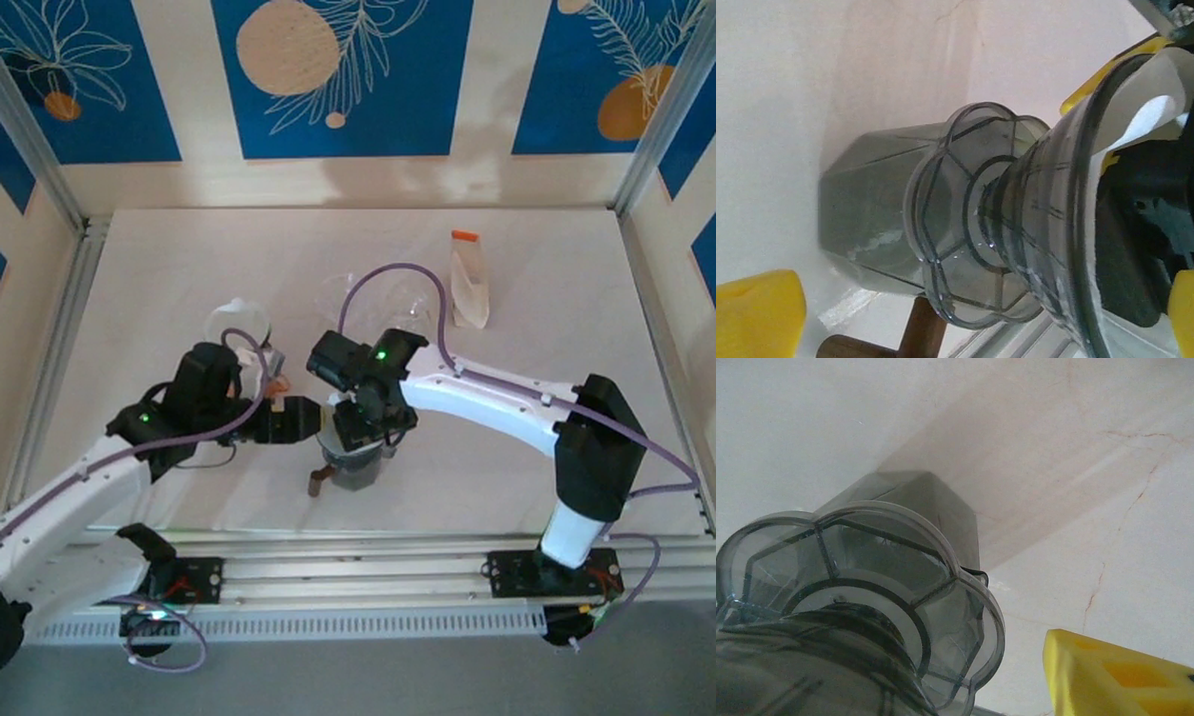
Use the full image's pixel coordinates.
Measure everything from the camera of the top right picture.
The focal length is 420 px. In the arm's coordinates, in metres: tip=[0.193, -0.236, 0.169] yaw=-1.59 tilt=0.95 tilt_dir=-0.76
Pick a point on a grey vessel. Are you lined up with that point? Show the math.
Grey vessel: at (880, 201)
Where the gripper would land if lowered vertically: (773, 254)
Gap right in the image ≈ 0.022 m
Gap up in the image ≈ 0.024 m
Image right, in the arm's axes = (cos(yaw), sin(yaw)) = (cos(-1.59), sin(-1.59)) = (-0.019, -1.000)
Image up, in the arm's axes = (-sin(yaw), cos(yaw)) = (1.000, -0.019)
Move = gap right × image right + gap up × image up = 0.022 × (-0.019, -1.000) + 0.024 × (1.000, -0.019) = (0.024, -0.022) m
Goal = tip + move = (0.193, -0.236) + (0.024, -0.022) = (0.217, -0.258) m
Length of the move = √(0.024² + (-0.022)²) = 0.033 m
Lined up (within 0.02 m)? 0.033 ≥ 0.02, so no
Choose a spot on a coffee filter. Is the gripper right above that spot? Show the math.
Coffee filter: at (1164, 108)
Where the gripper would land if lowered vertically: (773, 254)
Gap right in the image ≈ 0.054 m
Gap up in the image ≈ 0.048 m
Image right, in the arm's axes = (cos(yaw), sin(yaw)) = (cos(-1.59), sin(-1.59)) = (-0.019, -1.000)
Image up, in the arm's axes = (-sin(yaw), cos(yaw)) = (1.000, -0.019)
Move = gap right × image right + gap up × image up = 0.054 × (-0.019, -1.000) + 0.048 × (1.000, -0.019) = (0.047, -0.055) m
Goal = tip + move = (0.193, -0.236) + (0.047, -0.055) = (0.240, -0.291) m
Length of the move = √(0.047² + (-0.055)²) = 0.072 m
Lined up (within 0.02 m)? 0.072 ≥ 0.02, so no
